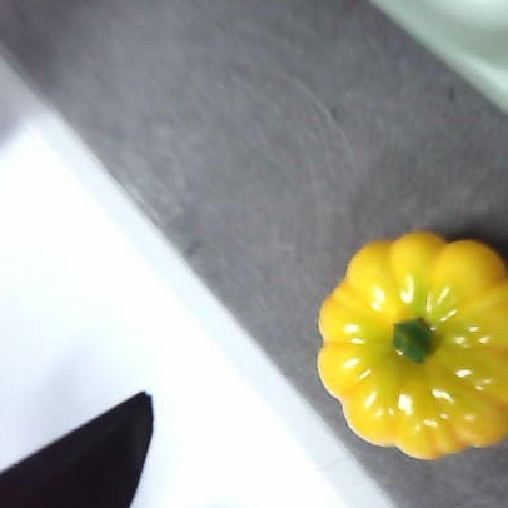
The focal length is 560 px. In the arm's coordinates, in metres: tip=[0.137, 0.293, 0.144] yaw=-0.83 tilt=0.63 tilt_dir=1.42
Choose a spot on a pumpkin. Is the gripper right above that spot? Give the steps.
Pumpkin: pixel (431, 343)
Spot straight below the gripper: (419, 385)
Gap right in the picture: about 0.004 m
Gap up in the picture: about 0.013 m
Picture right, in the arm's axes = (cos(yaw), sin(yaw)) = (cos(-0.83), sin(-0.83)) = (0.675, -0.738)
Picture up, in the arm's axes = (-sin(yaw), cos(yaw)) = (0.738, 0.675)
Move = gap right * picture right + gap up * picture up = 0.004 * (0.675, -0.738) + 0.013 * (0.738, 0.675) = (0.012, 0.006) m
Goal = tip + move = (0.137, 0.293) + (0.012, 0.006) = (0.149, 0.299) m
Length of the move = sqrt(0.012^2 + 0.006^2) = 0.013 m
Lined up (within 0.02 m)? 0.013 < 0.02, so yes
